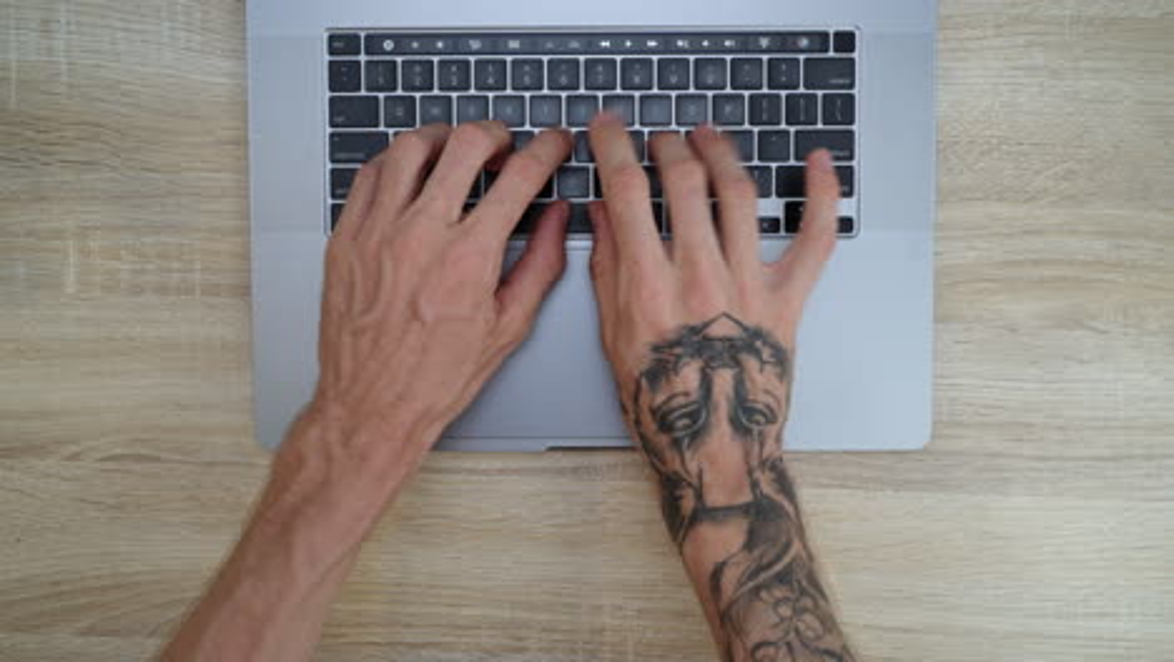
Measured from the camera, point (886, 394) is 0.753 metres away.
The estimated depth of the black key at (798, 181) from the camera is 0.740 metres.
From the lens, the function key row at (593, 41) is about 0.741 metres away.
The depth of point (1029, 425) is 0.772 metres.
The laptop keyboard lies at roughly 0.741 metres from the camera.
Seen from the camera, point (287, 116) lies at a depth of 0.745 metres.
Going straight from the laptop keyboard at (603, 76) to point (886, 394) covers 0.225 metres.
Point (21, 78) is at a depth of 0.777 metres.
